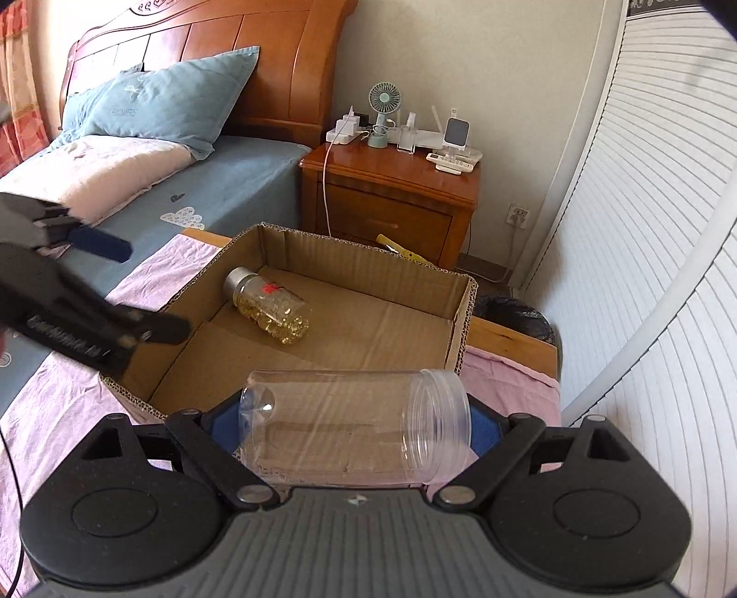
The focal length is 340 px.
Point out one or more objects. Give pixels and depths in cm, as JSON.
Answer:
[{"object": "blue pillow", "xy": [161, 99], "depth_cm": 77.3}, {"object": "small green fan", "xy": [381, 113], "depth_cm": 89.7}, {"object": "white power strip", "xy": [335, 138], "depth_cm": 92.5}, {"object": "bed", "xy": [240, 180], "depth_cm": 78.0}, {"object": "wooden headboard", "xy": [263, 66], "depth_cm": 85.8}, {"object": "wooden nightstand", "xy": [392, 184], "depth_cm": 80.9}]

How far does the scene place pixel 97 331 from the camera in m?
0.105

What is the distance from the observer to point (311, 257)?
37.9cm

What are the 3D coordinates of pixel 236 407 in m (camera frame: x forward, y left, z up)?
(0.116, 0.044, -0.034)

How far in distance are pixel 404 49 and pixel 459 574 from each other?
48.29 inches

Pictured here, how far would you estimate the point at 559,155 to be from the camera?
929mm

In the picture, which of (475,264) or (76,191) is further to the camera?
(475,264)

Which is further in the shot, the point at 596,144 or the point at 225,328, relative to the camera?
the point at 596,144

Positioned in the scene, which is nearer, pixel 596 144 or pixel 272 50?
pixel 596 144

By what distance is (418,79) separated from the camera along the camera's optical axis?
919 mm

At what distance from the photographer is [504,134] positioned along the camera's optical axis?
3.148 ft

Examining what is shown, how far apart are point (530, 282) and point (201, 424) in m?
1.333

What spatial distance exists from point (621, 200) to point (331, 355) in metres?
0.756

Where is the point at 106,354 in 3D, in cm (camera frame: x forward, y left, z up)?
(10.7, 9.7, -1.5)

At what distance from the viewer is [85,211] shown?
1.826 ft

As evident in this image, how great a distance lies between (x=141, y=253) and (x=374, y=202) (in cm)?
57.9

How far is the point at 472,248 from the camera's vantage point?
1288 mm

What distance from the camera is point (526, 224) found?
114.6cm
